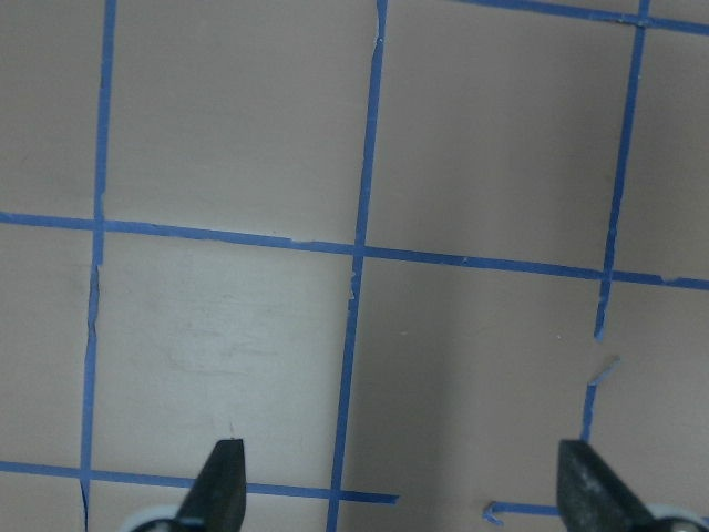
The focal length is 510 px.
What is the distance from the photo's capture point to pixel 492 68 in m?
0.483

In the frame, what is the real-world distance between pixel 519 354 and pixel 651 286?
144mm

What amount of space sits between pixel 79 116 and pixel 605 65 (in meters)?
0.501

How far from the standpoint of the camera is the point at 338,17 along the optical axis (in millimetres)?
480

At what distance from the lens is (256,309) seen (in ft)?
1.627

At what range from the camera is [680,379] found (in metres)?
0.500

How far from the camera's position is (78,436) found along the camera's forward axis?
50.3cm

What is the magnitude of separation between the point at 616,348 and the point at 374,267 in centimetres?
24.8

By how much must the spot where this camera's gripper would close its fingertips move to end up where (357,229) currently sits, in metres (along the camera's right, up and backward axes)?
(-0.014, 0.092, -0.331)

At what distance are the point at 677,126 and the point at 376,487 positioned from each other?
453 millimetres

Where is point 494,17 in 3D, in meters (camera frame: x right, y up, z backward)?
(0.127, 0.233, -0.480)

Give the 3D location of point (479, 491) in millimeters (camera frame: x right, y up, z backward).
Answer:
(118, -224, -505)

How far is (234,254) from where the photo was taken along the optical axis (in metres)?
0.493

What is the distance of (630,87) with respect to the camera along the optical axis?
0.484 metres

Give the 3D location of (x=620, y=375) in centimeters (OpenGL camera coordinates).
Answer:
(25.5, -10.7, -49.9)

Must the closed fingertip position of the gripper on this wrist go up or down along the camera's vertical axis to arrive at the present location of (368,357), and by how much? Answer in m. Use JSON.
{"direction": "down", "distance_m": 0.031}

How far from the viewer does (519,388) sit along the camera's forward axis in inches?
19.68

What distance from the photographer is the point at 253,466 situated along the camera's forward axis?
50.4 cm

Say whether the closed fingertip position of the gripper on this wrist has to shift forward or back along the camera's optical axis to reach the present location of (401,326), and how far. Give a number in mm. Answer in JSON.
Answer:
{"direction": "forward", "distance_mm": 336}

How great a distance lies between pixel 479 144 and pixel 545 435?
0.951 ft

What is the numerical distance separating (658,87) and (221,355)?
0.491m

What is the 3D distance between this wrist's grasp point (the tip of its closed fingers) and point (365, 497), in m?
0.385
